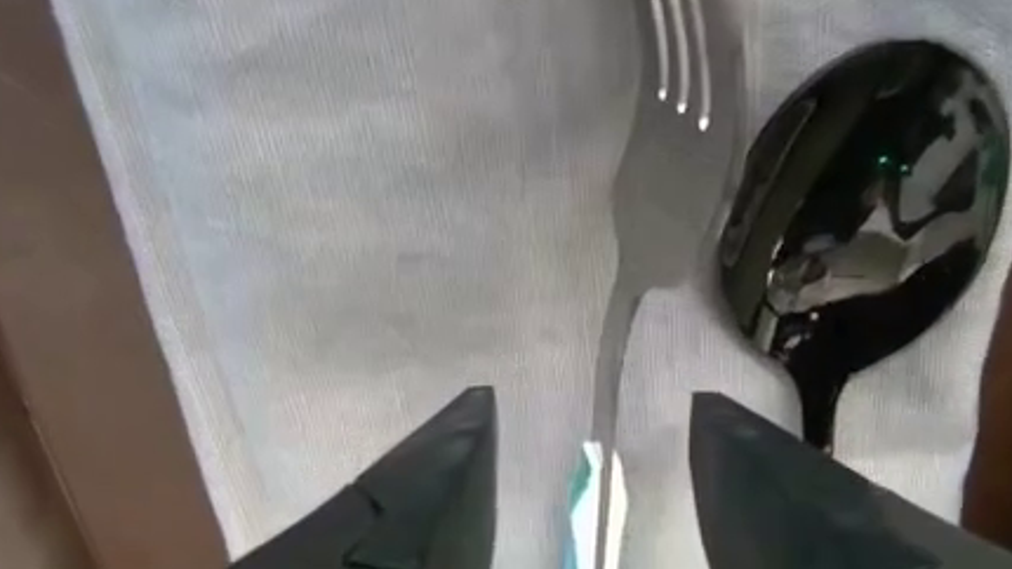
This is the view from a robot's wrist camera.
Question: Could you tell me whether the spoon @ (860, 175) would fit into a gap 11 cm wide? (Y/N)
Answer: Y

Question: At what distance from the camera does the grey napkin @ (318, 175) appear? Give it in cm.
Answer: 10.0

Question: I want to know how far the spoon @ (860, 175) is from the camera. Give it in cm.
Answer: 9.8

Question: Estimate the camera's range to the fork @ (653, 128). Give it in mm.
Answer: 98

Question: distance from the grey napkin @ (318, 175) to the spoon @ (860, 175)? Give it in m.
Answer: 0.070

